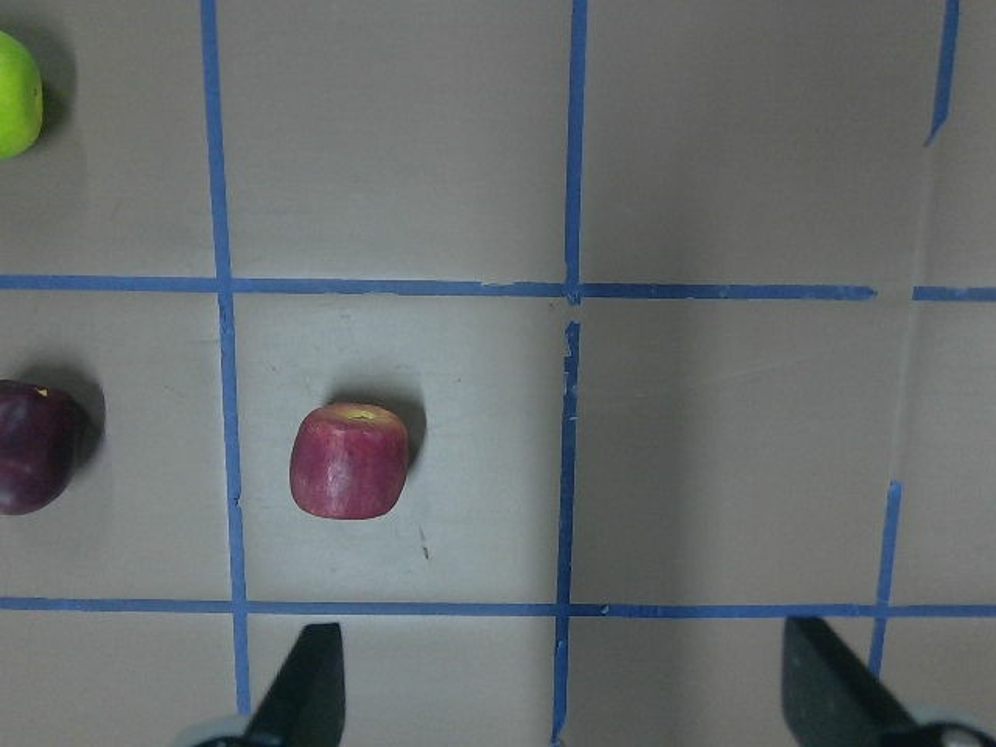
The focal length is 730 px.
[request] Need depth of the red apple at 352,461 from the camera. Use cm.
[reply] It's roughly 45.1cm from the lens.
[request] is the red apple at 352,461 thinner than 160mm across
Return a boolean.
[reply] true
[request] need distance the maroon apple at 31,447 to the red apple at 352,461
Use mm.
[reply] My estimate is 212mm.
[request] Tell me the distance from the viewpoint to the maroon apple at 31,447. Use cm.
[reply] The maroon apple at 31,447 sits about 46.8cm away.
